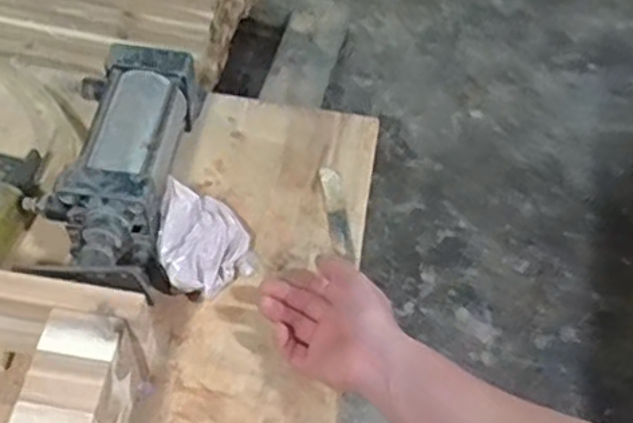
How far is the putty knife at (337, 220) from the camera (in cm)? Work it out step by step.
Opposite edges: (327, 167), (345, 258)
Real span across the line of sight ≈ 8.6 cm
Span in pixels = sqrt((345 - 327)^2 + (258 - 167)^2) = 93 px
Focal length ≈ 750 px
Distance from the camera = focal length * real span / span in pixels = 750 * 8.6 / 93 = 69.4 cm
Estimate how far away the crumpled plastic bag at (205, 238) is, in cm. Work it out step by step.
Opposite edges: (204, 194), (204, 299)
Real span across the line of sight ≈ 9.0 cm
Span in pixels = 299 - 194 = 105 px
Distance from the camera = focal length * real span / span in pixels = 750 * 9.0 / 105 = 64.3 cm
